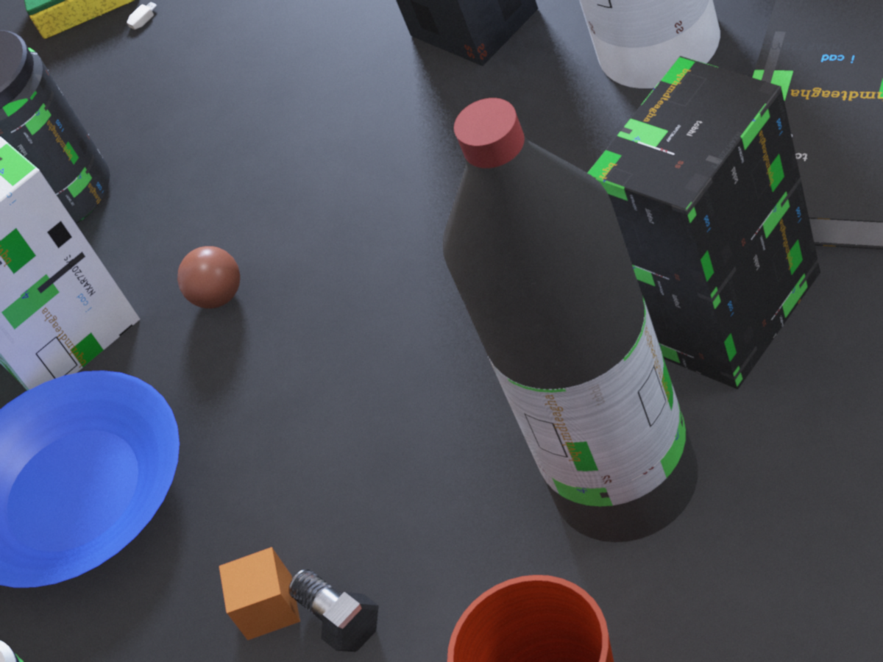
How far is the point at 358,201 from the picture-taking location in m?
1.30

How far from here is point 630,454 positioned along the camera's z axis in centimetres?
100.9

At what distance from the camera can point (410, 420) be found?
1172 mm

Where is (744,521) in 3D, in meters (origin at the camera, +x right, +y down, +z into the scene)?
(0.173, 0.109, 1.057)

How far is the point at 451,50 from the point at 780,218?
1.222ft

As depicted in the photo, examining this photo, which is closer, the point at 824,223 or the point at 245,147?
the point at 824,223

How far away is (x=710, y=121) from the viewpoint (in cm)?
102.1

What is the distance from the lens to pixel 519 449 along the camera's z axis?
1.13 m

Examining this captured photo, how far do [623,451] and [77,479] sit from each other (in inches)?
15.79

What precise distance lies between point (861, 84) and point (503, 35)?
281mm

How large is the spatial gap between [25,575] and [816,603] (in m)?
0.49

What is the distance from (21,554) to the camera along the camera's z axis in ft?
3.90

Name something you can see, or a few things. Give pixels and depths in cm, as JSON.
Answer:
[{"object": "plate", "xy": [80, 473], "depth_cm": 121.9}, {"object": "block", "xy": [258, 593], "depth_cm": 108.2}]

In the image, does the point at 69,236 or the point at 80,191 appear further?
the point at 80,191

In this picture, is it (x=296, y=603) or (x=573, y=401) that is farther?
(x=296, y=603)

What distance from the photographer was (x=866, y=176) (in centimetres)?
114.9

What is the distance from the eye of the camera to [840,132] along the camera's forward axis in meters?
1.18

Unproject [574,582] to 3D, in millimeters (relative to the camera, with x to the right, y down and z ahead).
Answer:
(77, 145, 1065)
